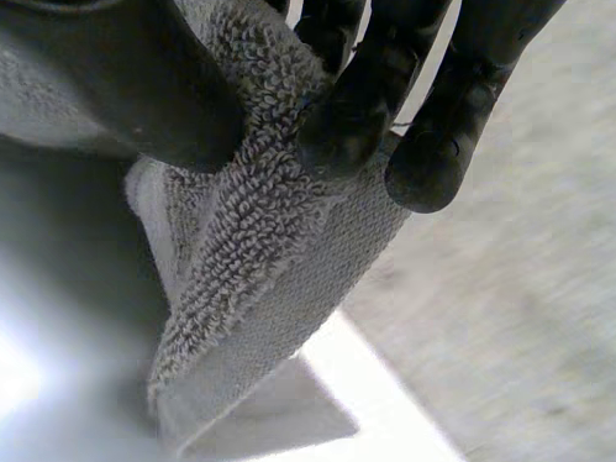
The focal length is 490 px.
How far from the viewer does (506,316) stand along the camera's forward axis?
0.51m

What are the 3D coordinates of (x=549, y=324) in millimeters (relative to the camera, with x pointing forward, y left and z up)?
(494, -235, -91)

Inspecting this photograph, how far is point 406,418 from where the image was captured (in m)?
0.51

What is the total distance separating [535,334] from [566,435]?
9.9 centimetres

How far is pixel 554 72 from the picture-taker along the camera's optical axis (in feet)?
1.58

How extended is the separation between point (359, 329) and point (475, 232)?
0.550ft

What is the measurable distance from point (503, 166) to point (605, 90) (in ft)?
0.36

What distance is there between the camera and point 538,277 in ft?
1.62

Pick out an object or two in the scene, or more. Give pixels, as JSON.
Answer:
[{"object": "towel", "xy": [251, 258]}]

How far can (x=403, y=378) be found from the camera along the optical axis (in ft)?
1.82

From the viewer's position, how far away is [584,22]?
47.1 centimetres

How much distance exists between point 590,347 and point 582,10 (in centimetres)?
32.0

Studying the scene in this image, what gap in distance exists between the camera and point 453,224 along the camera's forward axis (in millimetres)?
526

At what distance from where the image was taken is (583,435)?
19.17 inches

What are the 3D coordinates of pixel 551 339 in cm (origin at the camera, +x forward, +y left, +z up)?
(49.4, -23.6, -10.5)
